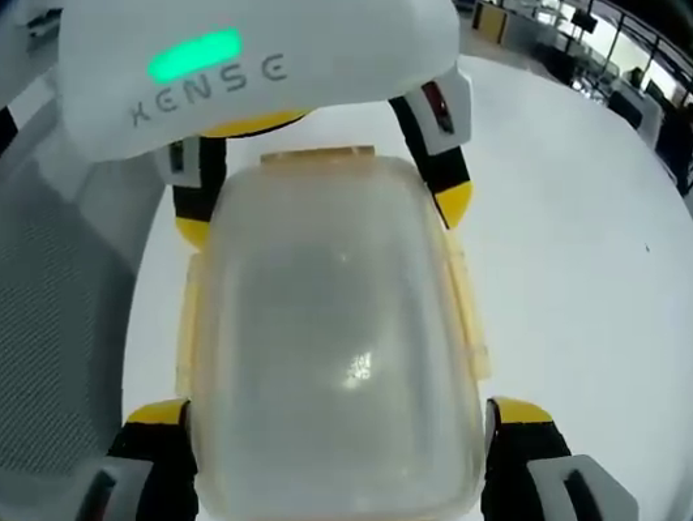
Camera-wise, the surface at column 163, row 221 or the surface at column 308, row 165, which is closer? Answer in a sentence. Of the surface at column 308, row 165 and the surface at column 163, row 221, the one nearer the lens is the surface at column 308, row 165.
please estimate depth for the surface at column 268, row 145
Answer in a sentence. The camera is separated from the surface at column 268, row 145 by 25.7 cm.
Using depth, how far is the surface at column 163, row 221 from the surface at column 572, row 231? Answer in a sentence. The Euclidean distance from the surface at column 163, row 221 to the surface at column 572, row 231 measures 39.6 cm.
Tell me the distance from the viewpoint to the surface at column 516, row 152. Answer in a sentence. From the lens, the surface at column 516, row 152 is about 26.3 cm away.
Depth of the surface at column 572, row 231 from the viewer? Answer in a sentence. By my estimate, the surface at column 572, row 231 is 21.0 cm from the camera.
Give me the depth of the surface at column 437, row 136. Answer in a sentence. By my estimate, the surface at column 437, row 136 is 9.6 cm from the camera.
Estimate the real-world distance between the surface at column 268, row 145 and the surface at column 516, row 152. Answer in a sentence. The real-world distance between the surface at column 268, row 145 and the surface at column 516, row 152 is approximately 27.8 cm.
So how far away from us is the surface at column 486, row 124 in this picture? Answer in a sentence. In camera coordinates, the surface at column 486, row 124 has a depth of 28.7 cm.
